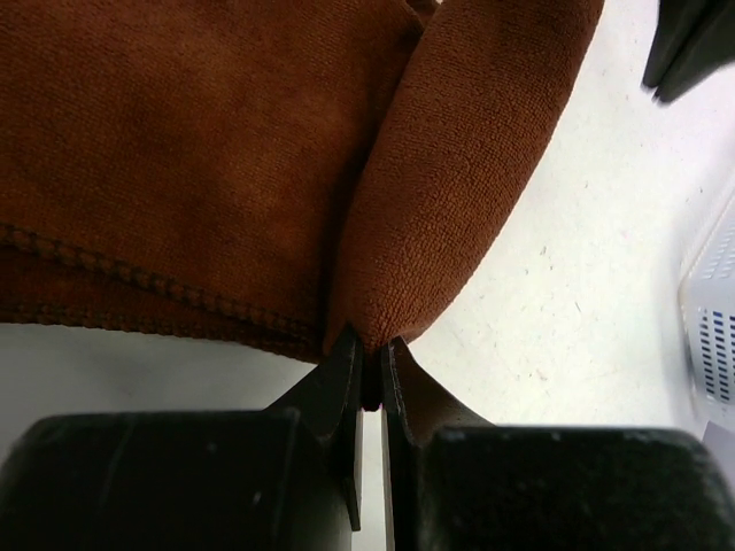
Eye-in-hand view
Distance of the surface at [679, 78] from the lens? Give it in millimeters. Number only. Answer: 121
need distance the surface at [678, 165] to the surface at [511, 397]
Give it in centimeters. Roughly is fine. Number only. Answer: 29
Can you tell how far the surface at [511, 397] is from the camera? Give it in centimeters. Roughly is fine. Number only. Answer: 27
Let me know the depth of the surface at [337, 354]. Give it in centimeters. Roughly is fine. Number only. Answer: 11
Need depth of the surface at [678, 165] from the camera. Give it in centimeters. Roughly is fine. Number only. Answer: 41
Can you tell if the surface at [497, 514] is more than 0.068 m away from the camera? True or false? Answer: False.
